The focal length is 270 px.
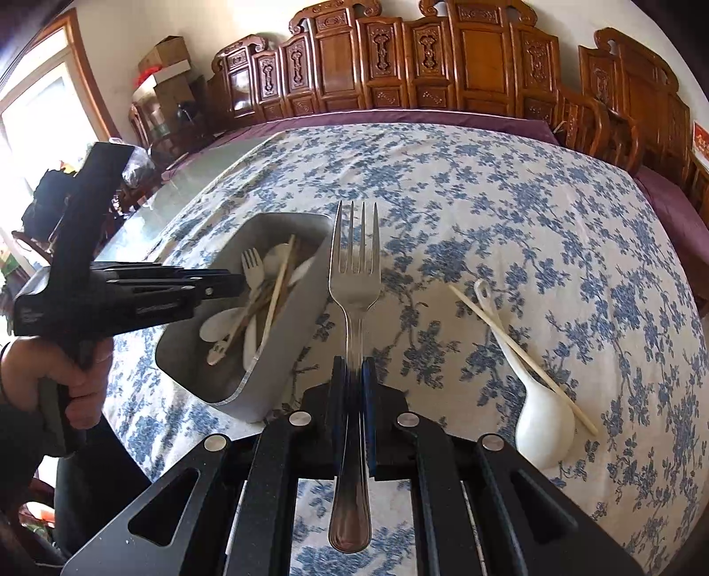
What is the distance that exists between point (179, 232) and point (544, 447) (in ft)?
1.97

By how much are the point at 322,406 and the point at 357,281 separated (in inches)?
2.84

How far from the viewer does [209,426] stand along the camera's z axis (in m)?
0.21

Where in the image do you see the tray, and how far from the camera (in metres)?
(248,390), 0.176 metres

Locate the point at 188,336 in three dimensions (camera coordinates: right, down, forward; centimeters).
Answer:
(-16.9, 3.9, 24.2)

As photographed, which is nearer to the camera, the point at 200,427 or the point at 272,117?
the point at 200,427

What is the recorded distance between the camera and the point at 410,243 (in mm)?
298

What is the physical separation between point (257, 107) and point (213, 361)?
1.72 metres

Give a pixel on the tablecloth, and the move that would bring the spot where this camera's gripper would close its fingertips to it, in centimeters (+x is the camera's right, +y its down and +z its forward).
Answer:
[488, 200], offset (18.4, -17.2, 19.5)

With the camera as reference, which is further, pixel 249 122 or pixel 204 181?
pixel 249 122

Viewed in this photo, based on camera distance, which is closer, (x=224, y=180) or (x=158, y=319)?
(x=158, y=319)

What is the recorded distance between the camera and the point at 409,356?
8.64 inches

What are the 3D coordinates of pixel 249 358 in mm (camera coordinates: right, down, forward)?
(-94, 54, 233)

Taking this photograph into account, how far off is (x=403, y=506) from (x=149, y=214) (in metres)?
0.84

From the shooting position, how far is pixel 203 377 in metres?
0.24

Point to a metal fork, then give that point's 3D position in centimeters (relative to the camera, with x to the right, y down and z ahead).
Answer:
(355,275), at (0.1, -1.3, 14.5)

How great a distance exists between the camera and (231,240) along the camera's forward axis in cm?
28.4

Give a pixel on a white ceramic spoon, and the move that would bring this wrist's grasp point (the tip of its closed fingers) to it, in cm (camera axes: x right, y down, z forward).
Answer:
[532, 399], offset (12.9, 3.6, 2.8)

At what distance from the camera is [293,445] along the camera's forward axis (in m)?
0.07

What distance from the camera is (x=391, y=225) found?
0.32 meters

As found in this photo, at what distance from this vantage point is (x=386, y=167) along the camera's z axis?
16.51 inches

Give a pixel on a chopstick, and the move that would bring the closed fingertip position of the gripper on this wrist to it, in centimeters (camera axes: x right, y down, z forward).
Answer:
[510, 341], offset (12.9, -0.1, 6.8)
